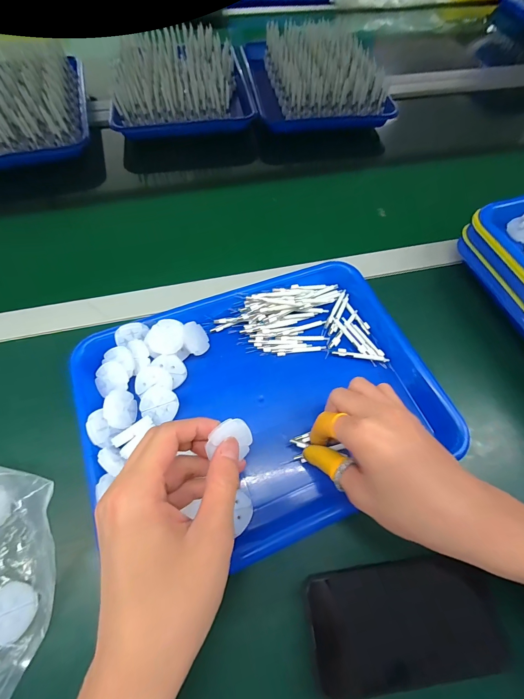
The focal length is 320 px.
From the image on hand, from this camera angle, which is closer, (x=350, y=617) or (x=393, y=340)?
(x=393, y=340)

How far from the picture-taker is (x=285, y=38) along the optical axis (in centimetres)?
58.1

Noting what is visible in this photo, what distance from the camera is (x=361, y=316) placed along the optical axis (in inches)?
14.53

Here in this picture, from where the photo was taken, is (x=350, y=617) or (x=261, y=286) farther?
(x=350, y=617)

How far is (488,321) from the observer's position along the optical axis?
38.8 centimetres

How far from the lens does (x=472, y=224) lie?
369 mm

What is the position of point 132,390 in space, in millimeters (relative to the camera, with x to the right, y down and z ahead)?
(-126, 40, 307)

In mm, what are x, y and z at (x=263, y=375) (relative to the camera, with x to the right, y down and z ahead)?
(2, 27, 332)

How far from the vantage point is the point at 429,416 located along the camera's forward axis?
0.316 m

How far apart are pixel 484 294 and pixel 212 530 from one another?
40.7 centimetres

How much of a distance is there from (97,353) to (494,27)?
1.235 m

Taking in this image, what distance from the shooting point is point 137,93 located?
1.652 feet

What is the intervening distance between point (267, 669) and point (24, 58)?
0.889 meters

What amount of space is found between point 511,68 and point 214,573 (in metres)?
1.267

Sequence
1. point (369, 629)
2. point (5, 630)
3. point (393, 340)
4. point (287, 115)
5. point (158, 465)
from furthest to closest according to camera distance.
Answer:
1. point (287, 115)
2. point (369, 629)
3. point (393, 340)
4. point (5, 630)
5. point (158, 465)

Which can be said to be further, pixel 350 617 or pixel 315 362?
pixel 350 617

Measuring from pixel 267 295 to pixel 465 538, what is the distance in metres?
0.263

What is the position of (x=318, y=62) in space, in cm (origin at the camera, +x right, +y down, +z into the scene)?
(9.7, -49.3, 54.2)

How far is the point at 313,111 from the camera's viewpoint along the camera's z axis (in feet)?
1.769

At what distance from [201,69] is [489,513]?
696 millimetres

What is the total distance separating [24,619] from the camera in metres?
0.240

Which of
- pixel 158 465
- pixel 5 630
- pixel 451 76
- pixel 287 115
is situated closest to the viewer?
pixel 158 465

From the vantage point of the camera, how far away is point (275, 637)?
0.812 ft
